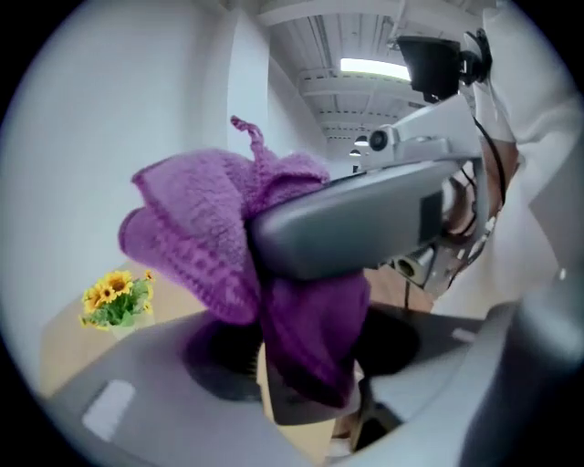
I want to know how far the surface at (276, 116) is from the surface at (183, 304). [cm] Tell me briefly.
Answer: The distance separating the surface at (276, 116) and the surface at (183, 304) is roughly 226.5 cm.
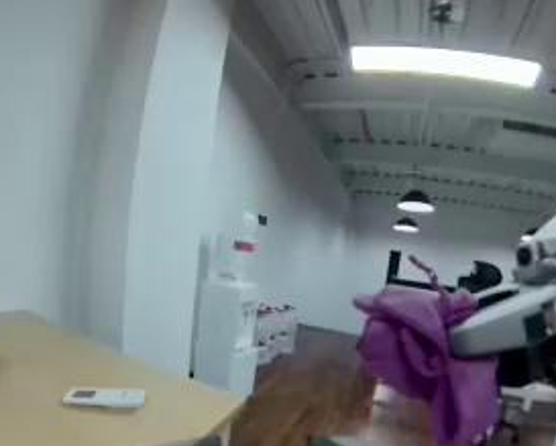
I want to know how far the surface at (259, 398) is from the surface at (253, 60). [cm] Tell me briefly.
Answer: The distance separating the surface at (259, 398) and the surface at (253, 60) is roughly 263.0 cm.
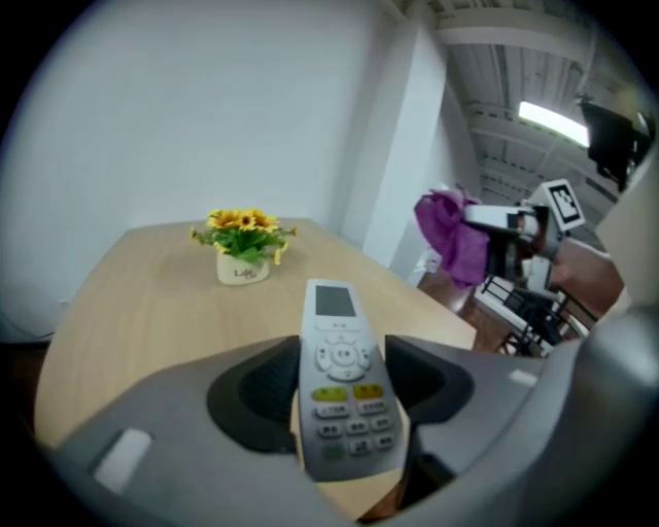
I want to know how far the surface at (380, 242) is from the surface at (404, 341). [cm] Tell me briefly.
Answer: The distance separating the surface at (380, 242) and the surface at (404, 341) is roughly 111.5 cm.
